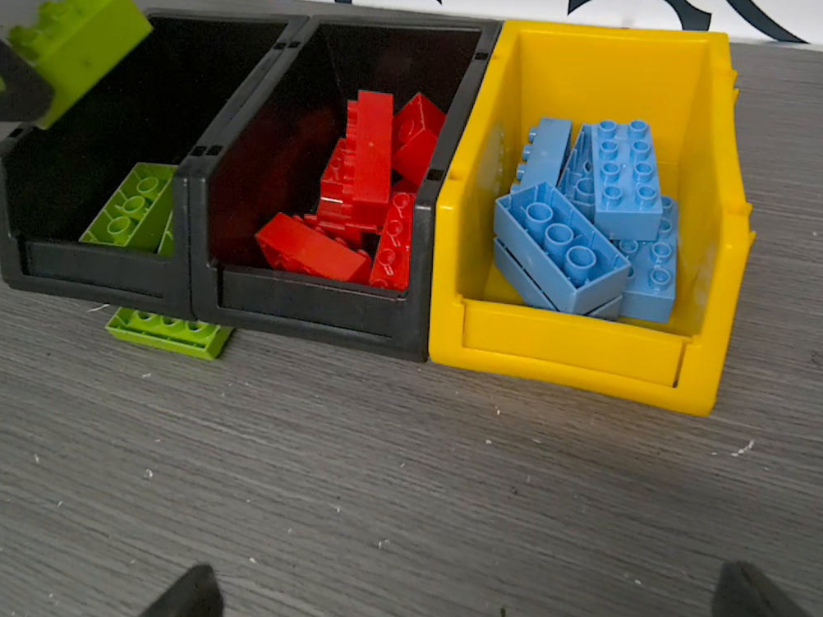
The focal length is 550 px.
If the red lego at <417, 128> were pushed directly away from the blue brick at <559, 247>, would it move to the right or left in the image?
left

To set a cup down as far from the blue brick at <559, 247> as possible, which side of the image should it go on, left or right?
left

